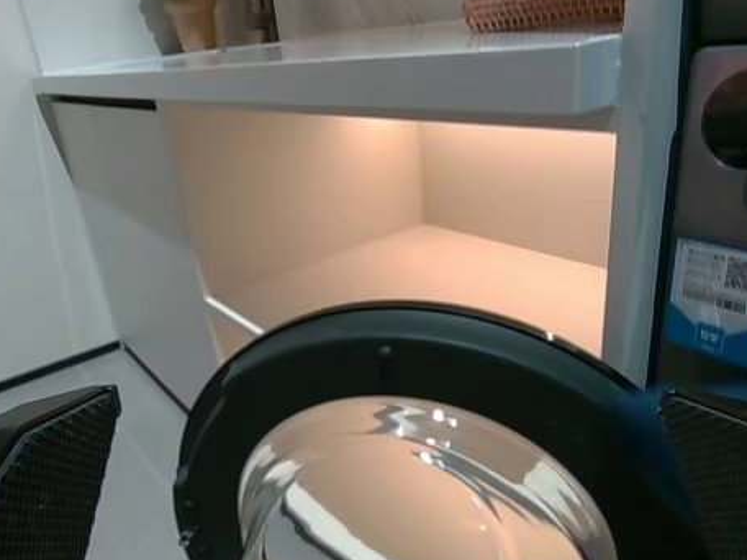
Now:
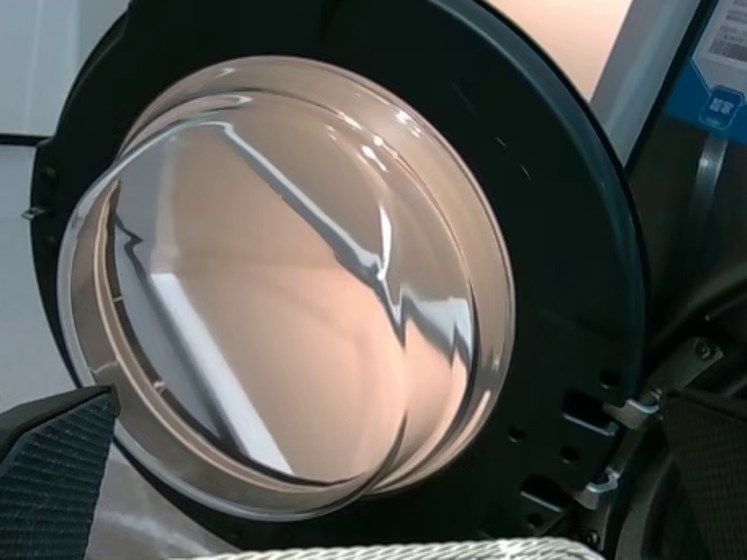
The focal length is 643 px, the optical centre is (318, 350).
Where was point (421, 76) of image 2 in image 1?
[473, 393]
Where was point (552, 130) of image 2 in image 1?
[589, 408]
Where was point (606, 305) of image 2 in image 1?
[680, 511]
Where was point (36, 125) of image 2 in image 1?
[83, 341]
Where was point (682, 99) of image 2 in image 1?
[675, 329]
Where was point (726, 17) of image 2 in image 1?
[685, 273]
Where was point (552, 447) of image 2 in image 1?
out of view
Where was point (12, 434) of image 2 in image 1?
on the gripper
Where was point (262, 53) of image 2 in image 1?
[341, 398]
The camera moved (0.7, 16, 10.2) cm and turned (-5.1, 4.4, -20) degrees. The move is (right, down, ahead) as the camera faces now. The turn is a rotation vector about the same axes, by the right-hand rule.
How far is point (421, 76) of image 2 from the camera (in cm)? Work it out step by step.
Same point in image 1: (473, 393)
Lens distortion: small
With the camera's turn undone = (473, 393) rotated by (5.1, -4.4, 20) degrees = (408, 378)
Parallax in y = 378 − 76 = 302 px
Pixels from centre = 378 − 350 = 28 px
Depth = (focal length × move down − pixels from centre × move ahead) ÷ parallax = (643 × 16 − 28 × 10.2) ÷ 302 = (10288 − 285.6) ÷ 302 = 10002.4 ÷ 302 = 33.1 cm
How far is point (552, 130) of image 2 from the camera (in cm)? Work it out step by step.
Same point in image 1: (589, 408)
Lens distortion: small
With the camera's turn undone = (589, 408) rotated by (5.1, -4.4, 20) degrees = (506, 428)
Parallax in y = 428 − 130 = 298 px
Pixels from centre = 428 − 350 = 78 px
Depth = (focal length × move down − pixels from centre × move ahead) ÷ parallax = (643 × 16 − 78 × 10.2) ÷ 298 = (10288 − 795.6) ÷ 298 = 9492.4 ÷ 298 = 31.9 cm
